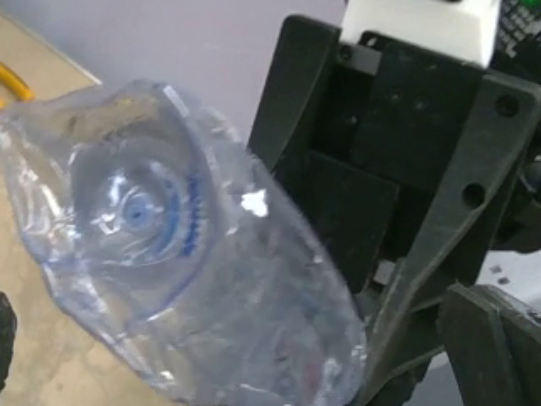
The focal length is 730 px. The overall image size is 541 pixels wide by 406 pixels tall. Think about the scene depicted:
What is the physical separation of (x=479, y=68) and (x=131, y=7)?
61.2 centimetres

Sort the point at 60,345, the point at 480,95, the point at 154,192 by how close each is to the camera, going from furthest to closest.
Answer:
the point at 60,345 → the point at 480,95 → the point at 154,192

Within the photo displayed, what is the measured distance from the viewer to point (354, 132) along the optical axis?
26.4 cm

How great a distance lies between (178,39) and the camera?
793mm

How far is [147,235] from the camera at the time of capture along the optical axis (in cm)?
13.3

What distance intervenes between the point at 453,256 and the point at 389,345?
1.40 inches

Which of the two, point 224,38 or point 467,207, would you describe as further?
point 224,38

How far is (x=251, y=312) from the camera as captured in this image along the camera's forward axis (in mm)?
149

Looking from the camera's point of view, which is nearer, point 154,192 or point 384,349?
point 154,192

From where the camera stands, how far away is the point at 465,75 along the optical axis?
0.25 metres

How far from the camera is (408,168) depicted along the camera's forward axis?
0.25 meters

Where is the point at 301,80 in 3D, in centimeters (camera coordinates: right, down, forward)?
(1.1, -4.4, 26.0)

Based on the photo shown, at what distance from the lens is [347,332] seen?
16.7 cm

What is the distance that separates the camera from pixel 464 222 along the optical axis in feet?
0.74

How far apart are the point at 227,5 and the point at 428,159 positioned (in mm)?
552

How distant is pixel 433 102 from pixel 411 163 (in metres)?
0.02

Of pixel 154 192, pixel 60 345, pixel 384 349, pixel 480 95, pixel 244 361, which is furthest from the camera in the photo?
pixel 60 345

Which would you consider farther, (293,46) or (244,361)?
(293,46)

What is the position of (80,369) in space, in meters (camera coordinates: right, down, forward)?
(-0.132, 0.115, 0.509)

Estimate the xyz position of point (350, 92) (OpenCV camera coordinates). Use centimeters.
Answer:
(3.0, -4.1, 26.6)

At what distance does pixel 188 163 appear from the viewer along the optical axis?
13.3 centimetres

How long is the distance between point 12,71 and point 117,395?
1.163 feet

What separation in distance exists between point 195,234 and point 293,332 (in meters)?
0.04
